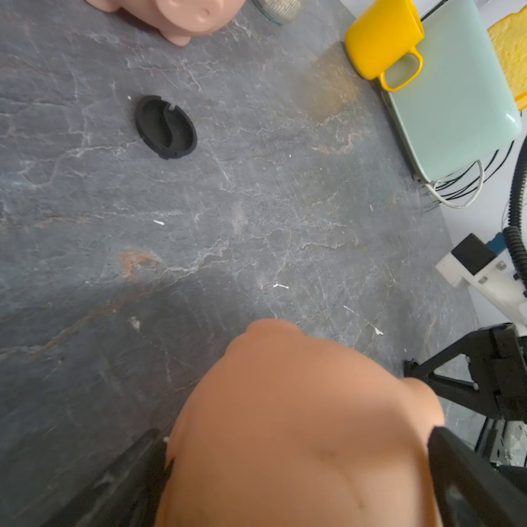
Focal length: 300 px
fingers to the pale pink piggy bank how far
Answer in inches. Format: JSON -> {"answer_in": 8}
